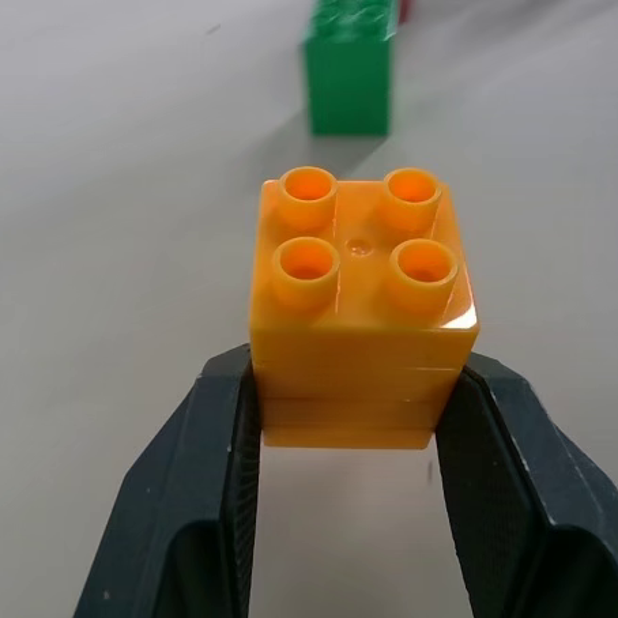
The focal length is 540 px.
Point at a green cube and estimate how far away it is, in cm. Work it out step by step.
Position in the image: (349, 67)
Opposite edges: (303, 66), (390, 68)
Apparent size = sqrt((390 - 303)^2 + (68 - 66)^2) = 87 px
Actual size ≈ 3.3 cm
Depth = focal length * actual size / apparent size = 540 * 3.3 / 87 = 20.5 cm
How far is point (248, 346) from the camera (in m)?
0.10
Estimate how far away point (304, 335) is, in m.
0.08
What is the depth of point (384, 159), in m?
0.20
